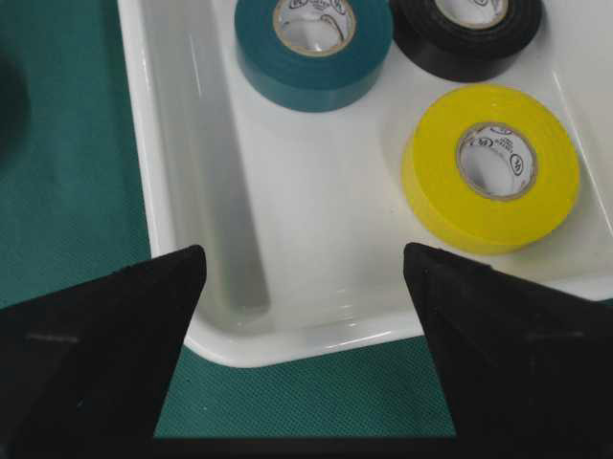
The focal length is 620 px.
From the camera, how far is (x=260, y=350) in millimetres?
209

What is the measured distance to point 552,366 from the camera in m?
0.08

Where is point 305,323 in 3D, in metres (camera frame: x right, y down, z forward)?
(0.001, 0.035, 0.256)

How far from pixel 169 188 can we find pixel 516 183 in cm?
15.1

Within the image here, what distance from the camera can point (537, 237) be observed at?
0.26m

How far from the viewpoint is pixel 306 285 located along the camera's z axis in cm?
26.2

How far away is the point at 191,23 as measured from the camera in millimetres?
299

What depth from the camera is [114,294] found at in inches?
4.35

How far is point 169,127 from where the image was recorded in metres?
0.24

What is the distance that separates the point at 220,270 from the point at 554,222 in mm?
140

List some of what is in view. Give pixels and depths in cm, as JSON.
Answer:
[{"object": "yellow roll", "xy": [490, 167], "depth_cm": 28.3}]

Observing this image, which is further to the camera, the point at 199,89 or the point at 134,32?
the point at 199,89

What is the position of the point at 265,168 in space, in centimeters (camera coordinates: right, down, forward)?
(-1.6, -3.1, 27.8)

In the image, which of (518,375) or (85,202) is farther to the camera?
(85,202)

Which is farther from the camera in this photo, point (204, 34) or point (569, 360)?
point (204, 34)

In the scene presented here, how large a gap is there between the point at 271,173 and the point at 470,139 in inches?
3.49

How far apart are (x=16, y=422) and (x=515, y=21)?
283mm

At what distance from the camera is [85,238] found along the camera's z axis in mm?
260
